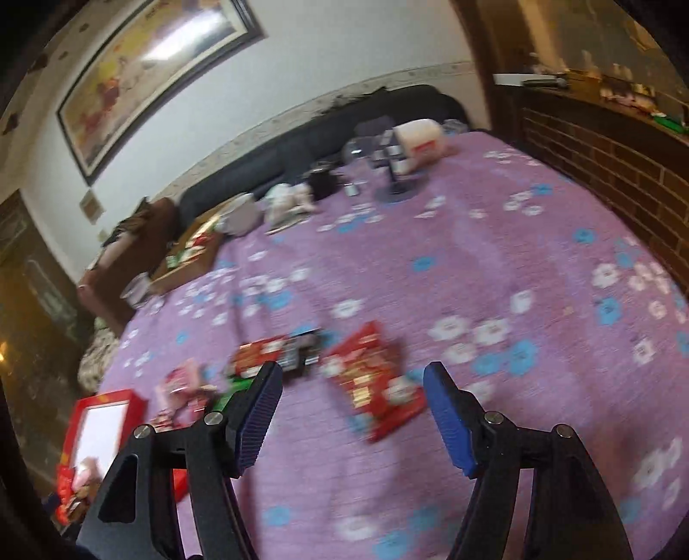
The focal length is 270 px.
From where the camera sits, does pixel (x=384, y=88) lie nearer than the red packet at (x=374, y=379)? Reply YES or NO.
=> NO
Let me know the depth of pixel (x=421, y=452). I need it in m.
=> around 0.139m
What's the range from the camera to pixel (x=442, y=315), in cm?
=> around 20.7cm
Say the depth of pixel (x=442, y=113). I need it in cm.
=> around 111.7cm
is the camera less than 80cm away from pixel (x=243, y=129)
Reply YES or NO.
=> NO
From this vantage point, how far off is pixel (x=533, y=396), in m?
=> around 0.132m
